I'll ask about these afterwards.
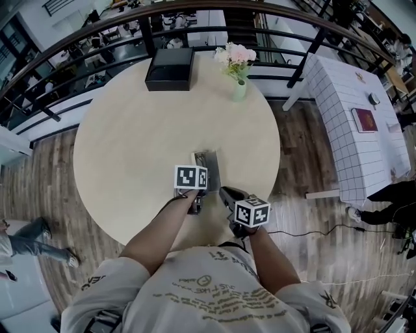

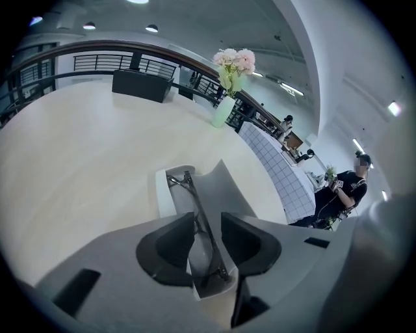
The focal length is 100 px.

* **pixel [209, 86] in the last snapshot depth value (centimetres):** 409.8
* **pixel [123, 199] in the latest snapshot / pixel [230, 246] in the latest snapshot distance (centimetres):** 13.1
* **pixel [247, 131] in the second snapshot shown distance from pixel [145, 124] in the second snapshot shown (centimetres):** 100.9
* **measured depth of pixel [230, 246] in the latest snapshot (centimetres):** 7.5
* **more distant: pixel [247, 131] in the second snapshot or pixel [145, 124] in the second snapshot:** pixel [247, 131] in the second snapshot
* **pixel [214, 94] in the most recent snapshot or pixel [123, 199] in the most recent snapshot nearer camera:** pixel [123, 199] in the most recent snapshot
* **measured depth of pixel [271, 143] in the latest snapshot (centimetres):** 84.0
